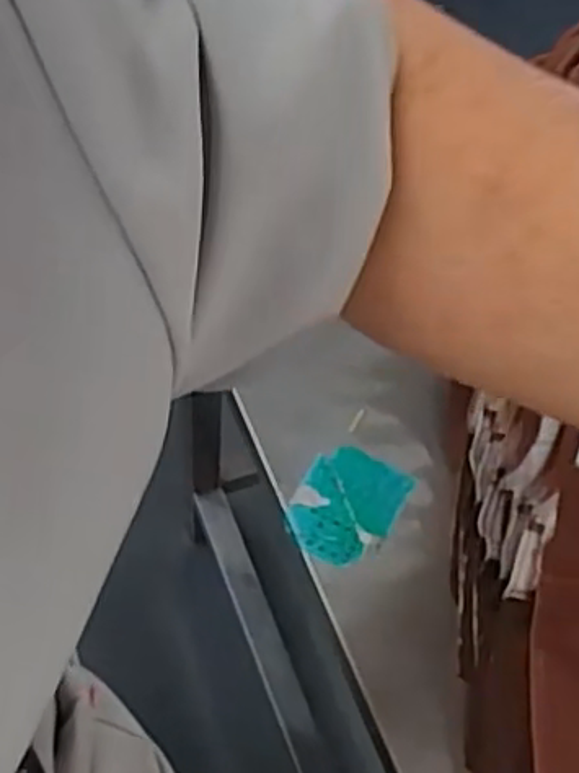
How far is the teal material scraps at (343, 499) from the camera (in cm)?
59.2
